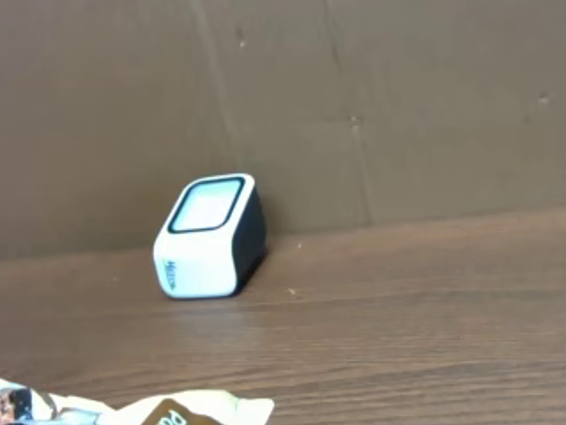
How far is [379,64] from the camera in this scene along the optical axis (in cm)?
58.1

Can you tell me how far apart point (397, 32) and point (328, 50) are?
0.241 feet

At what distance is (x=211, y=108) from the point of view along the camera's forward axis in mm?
672

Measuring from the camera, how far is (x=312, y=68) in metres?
0.61

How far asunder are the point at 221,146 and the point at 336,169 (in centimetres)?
14.1

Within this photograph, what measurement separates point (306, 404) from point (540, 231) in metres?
0.30

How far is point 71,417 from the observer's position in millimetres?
415

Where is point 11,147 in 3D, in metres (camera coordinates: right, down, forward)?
(-0.360, -0.085, 0.813)

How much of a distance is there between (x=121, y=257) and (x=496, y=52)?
51.5 cm

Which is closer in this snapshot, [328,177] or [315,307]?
[315,307]

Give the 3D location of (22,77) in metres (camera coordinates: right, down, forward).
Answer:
(-0.319, -0.166, 0.755)

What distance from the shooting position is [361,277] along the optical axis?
543 mm

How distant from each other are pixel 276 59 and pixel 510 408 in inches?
16.73

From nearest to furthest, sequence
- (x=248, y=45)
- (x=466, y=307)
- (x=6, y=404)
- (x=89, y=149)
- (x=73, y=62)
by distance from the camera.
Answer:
(x=6, y=404)
(x=466, y=307)
(x=248, y=45)
(x=73, y=62)
(x=89, y=149)

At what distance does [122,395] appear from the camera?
18.24 inches

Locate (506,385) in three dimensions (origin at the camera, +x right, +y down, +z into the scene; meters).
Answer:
(0.146, 0.112, 0.354)

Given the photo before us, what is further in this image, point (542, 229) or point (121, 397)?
point (542, 229)

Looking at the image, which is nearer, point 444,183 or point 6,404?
point 6,404

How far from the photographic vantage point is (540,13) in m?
0.51

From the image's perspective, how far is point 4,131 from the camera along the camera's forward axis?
0.81 m

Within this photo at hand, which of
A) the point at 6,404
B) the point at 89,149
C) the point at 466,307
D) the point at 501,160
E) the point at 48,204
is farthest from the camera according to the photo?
the point at 48,204

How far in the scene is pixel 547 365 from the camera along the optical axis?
0.36 m

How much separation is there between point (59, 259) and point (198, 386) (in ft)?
1.47
